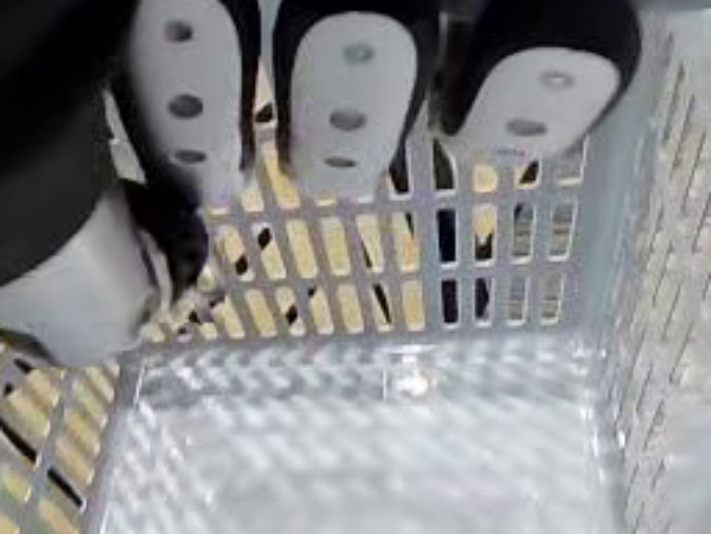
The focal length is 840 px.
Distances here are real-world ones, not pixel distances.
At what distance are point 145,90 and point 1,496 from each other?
25.6 cm

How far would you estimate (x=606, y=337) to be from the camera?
0.356 meters

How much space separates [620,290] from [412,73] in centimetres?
26.7

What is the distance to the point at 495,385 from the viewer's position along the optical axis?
378mm

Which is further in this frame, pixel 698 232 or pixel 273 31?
pixel 698 232

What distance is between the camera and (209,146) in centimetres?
9.1

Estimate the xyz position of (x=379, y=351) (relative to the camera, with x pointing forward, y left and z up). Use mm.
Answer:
(393, -10, -38)

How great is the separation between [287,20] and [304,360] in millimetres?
324

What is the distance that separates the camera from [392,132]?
88 millimetres

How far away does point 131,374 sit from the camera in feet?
1.293

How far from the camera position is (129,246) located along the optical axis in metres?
0.090

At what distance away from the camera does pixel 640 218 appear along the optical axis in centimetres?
29.0

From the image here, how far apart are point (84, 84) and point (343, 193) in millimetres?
38

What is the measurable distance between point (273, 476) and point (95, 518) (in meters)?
0.078

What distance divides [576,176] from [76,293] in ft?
0.819

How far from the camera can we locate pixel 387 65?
3.11 inches

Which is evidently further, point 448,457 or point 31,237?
point 448,457

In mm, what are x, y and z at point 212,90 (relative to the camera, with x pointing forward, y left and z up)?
(82, 14, 18)

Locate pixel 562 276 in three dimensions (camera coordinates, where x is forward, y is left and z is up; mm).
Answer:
(351, -79, -3)

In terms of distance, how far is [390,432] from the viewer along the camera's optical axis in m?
0.372

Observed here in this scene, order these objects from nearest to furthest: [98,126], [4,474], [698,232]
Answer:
1. [98,126]
2. [698,232]
3. [4,474]

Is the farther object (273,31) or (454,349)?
(454,349)

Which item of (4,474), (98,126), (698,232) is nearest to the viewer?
(98,126)
